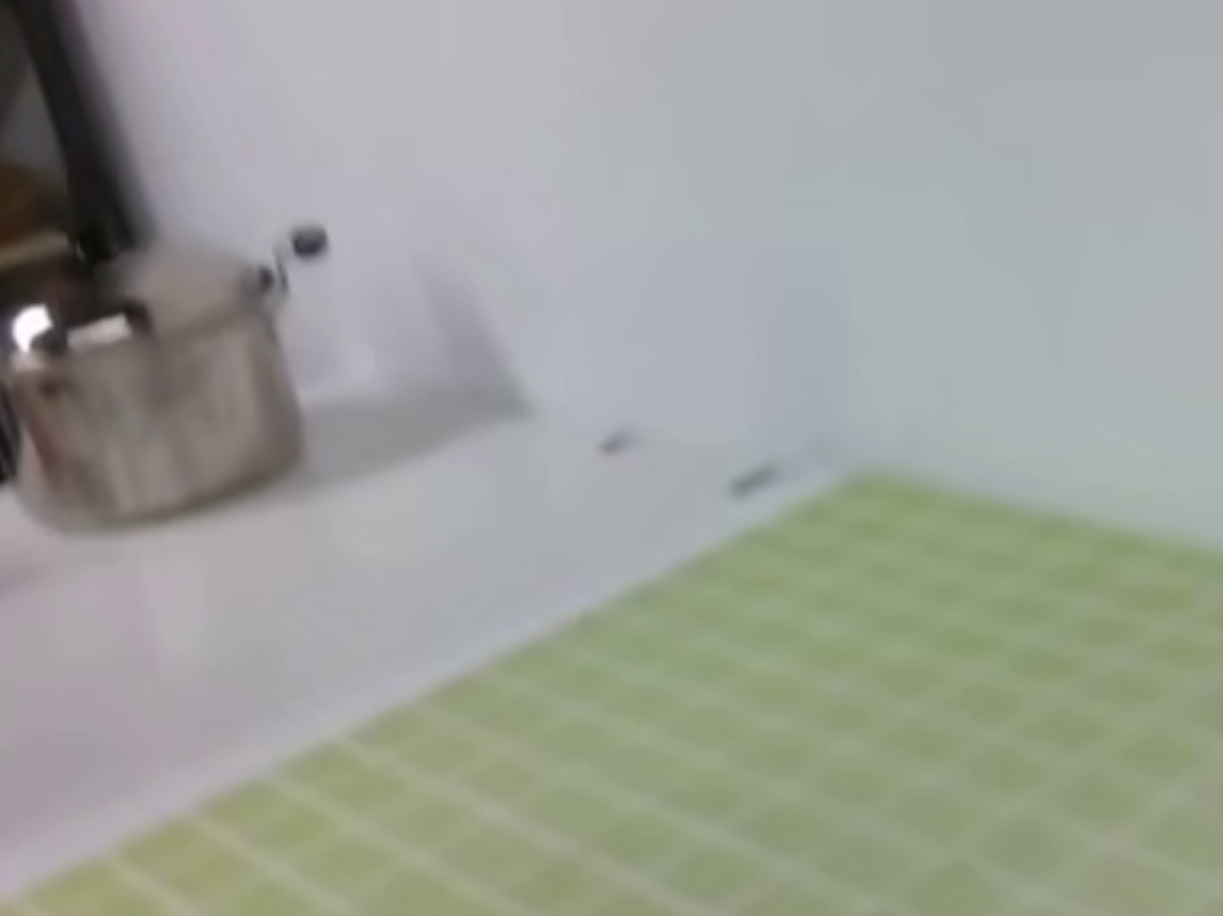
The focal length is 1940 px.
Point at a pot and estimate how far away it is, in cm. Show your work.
Location: (139, 401)
Endpoints: (128, 258), (212, 497)
Size in the image = √((212 - 128)² + (497 - 258)²) = 253 px
Actual size ≈ 18.0 cm
Depth = focal length × actual size / size in the image = 1940 × 18.0 / 253 = 138.0 cm
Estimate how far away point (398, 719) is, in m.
0.90
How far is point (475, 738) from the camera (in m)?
0.87
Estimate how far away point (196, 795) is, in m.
0.87
